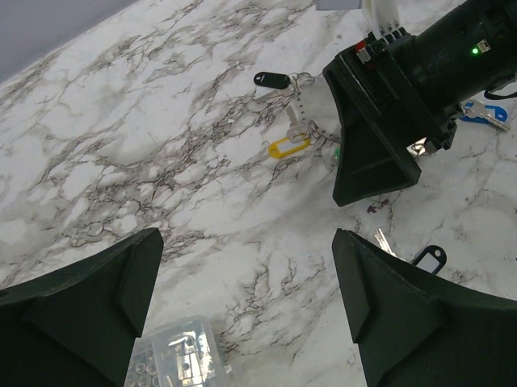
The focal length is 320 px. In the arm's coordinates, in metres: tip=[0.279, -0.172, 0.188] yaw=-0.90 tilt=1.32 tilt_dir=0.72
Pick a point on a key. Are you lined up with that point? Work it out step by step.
Key: at (477, 110)
Spot straight below the gripper: (283, 293)
Gap right in the image ≈ 0.219 m
Gap up in the image ≈ 0.186 m
Image right, in the arm's axes = (cos(yaw), sin(yaw)) = (cos(-0.90), sin(-0.90)) = (0.622, -0.783)
Image up, in the arm's axes = (-sin(yaw), cos(yaw)) = (0.783, 0.622)
Move = gap right · image right + gap up · image up = 0.219 · (0.622, -0.783) + 0.186 · (0.783, 0.622) = (0.282, -0.056) m
New position = tip + move = (0.279, -0.172) + (0.282, -0.056) = (0.561, -0.228) m
Distance to move = √(0.282² + (-0.056)²) = 0.288 m
Lined up (within 0.02 m)? 0.288 ≥ 0.02, so no
